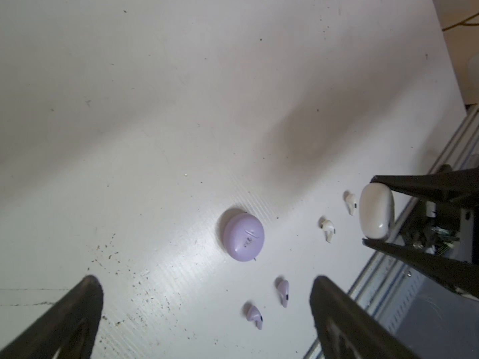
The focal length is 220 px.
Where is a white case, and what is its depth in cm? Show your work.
Pixel: (376, 214)
Edges: (376, 183), (376, 239)
Size in the image = 239 − 183 = 56 px
True size ≈ 4.6 cm
Depth = focal length × true size ÷ size in the image = 220 × 4.6 ÷ 56 = 18.1 cm
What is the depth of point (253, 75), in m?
0.28
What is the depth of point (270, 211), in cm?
28.3
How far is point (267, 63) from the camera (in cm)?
28.6
